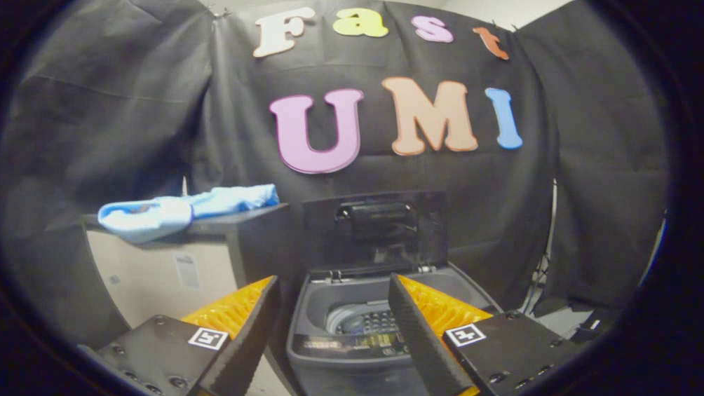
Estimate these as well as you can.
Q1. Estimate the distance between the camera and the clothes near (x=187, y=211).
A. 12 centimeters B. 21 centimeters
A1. B

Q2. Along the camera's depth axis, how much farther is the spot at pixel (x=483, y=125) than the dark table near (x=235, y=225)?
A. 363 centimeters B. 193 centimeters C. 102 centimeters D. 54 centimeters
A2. D

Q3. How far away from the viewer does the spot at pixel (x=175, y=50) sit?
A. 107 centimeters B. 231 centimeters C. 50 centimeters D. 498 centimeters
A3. C

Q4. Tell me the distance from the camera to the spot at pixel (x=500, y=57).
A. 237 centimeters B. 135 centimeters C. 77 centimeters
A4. C

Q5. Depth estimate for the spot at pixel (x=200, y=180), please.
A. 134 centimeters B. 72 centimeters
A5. B

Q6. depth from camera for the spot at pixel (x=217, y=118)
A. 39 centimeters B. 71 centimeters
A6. B

